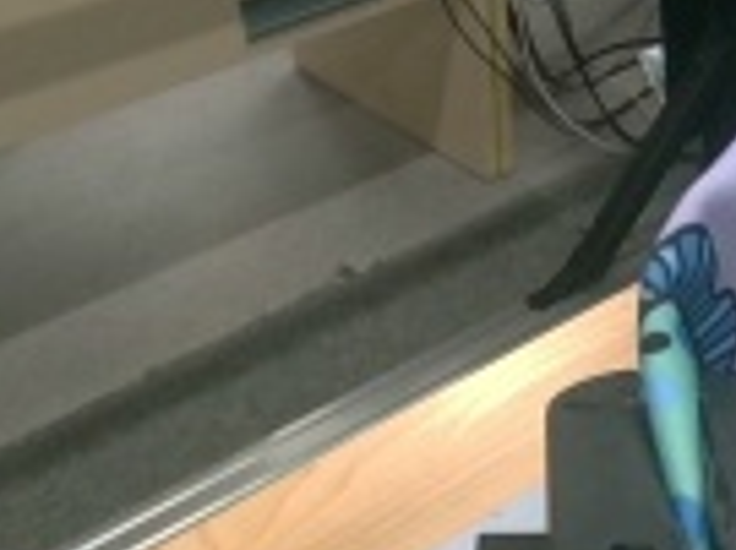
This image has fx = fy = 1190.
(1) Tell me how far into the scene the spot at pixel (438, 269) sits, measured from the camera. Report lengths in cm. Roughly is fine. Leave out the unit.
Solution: 171
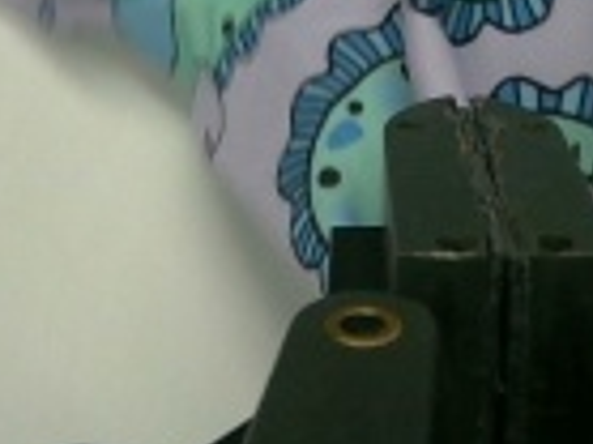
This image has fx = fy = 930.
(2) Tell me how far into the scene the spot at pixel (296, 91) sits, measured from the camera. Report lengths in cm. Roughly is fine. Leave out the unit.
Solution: 13
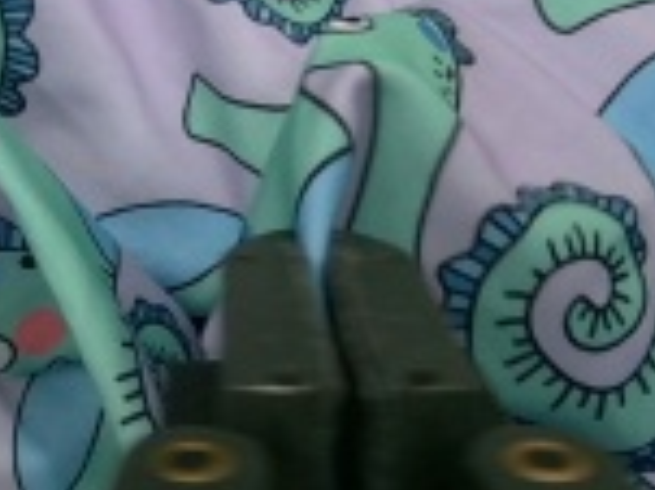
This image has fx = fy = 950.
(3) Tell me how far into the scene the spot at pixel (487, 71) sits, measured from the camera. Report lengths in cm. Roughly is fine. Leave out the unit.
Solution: 14
